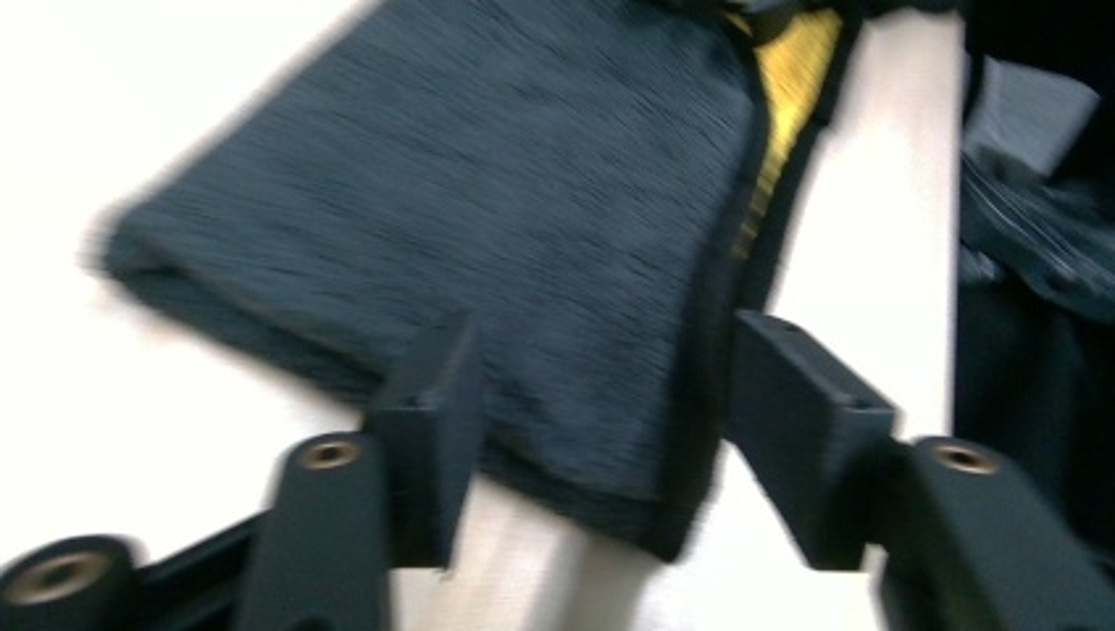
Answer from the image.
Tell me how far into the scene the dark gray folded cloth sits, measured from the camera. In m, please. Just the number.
0.173

